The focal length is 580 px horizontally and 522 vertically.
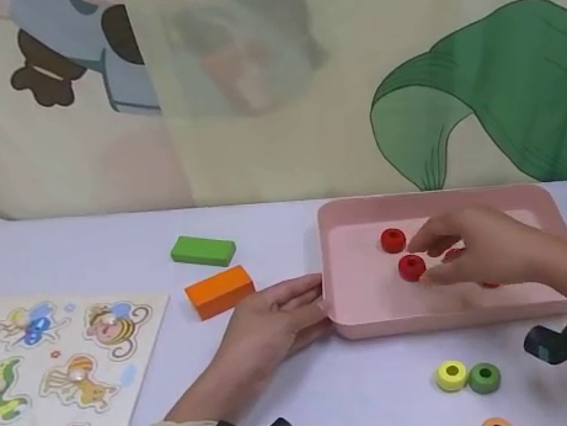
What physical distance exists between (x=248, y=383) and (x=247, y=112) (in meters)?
0.310

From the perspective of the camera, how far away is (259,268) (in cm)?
65.5

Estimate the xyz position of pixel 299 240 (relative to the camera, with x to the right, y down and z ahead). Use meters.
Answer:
(0.019, 0.035, 0.687)

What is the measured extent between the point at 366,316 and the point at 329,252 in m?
0.102

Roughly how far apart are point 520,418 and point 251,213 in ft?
1.347

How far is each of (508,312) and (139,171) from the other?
0.438 metres

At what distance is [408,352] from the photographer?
53.6 cm

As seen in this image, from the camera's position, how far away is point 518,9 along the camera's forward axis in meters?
0.529

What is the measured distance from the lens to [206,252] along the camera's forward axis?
25.79 inches

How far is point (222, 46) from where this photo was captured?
1.896 ft

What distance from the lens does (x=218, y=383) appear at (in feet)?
1.505

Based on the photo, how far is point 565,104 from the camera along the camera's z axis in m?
0.612

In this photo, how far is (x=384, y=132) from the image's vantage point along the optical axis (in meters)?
0.645

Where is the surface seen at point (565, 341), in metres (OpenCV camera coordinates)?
(0.215, 0.111, 0.411)

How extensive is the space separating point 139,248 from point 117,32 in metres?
0.254

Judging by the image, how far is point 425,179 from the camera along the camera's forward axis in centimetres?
69.0

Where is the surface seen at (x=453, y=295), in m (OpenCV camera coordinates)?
(0.173, 0.094, 0.577)

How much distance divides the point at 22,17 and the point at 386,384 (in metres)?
0.471
